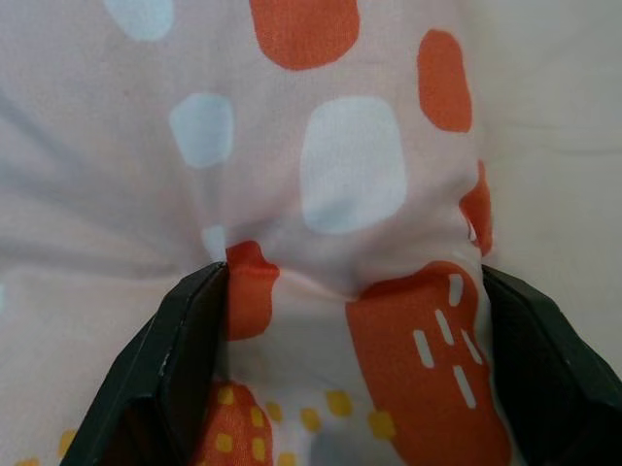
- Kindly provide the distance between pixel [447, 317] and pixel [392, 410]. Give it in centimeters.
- The distance is about 2.2 cm.
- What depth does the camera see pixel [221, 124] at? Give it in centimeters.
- It's 8.8 cm away.
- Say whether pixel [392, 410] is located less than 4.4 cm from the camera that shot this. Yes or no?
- no
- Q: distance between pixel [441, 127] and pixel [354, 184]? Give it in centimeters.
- That's roughly 2.3 cm.
